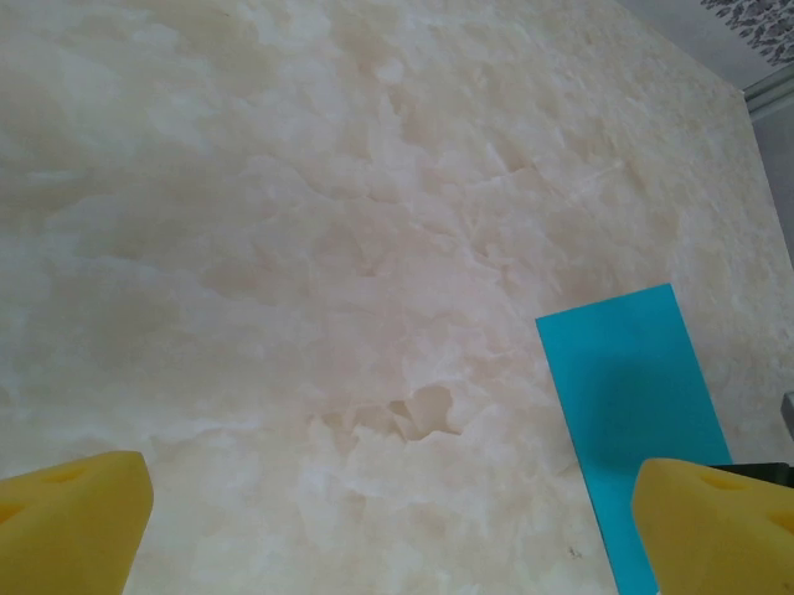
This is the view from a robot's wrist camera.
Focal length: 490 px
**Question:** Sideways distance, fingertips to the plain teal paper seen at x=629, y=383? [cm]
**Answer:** right 16.7

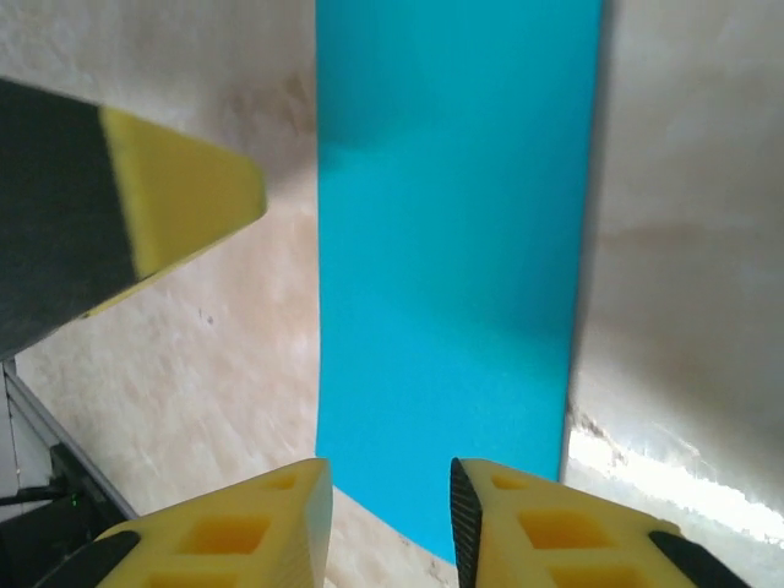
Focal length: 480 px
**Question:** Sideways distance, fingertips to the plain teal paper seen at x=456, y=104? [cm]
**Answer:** right 1.7

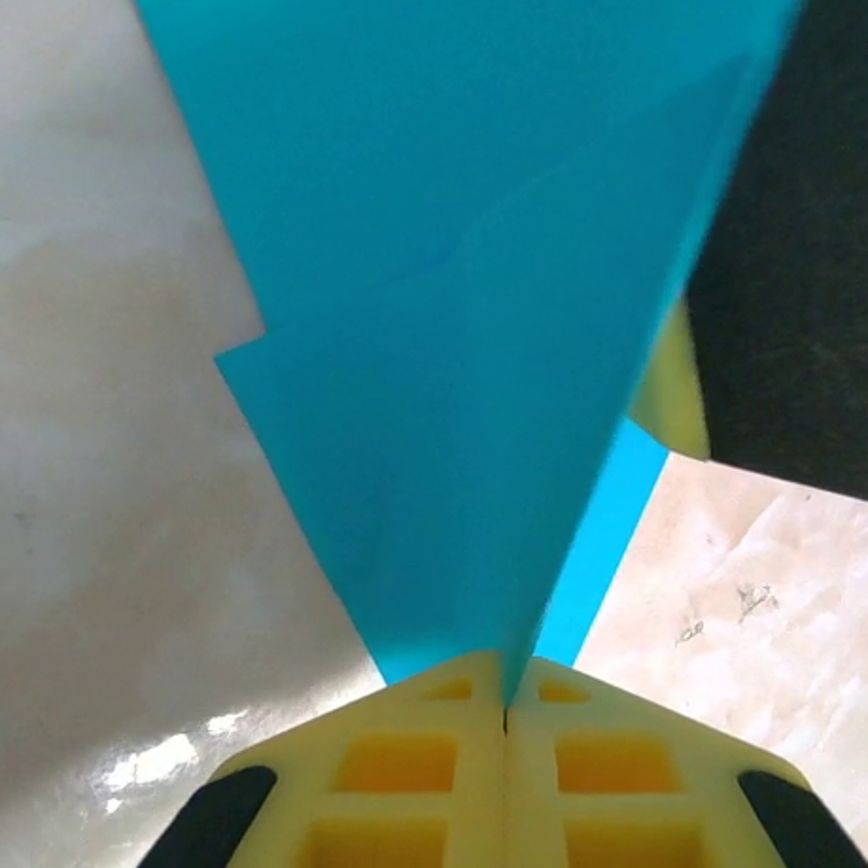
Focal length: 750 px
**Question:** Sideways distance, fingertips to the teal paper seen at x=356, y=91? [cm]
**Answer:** left 1.9

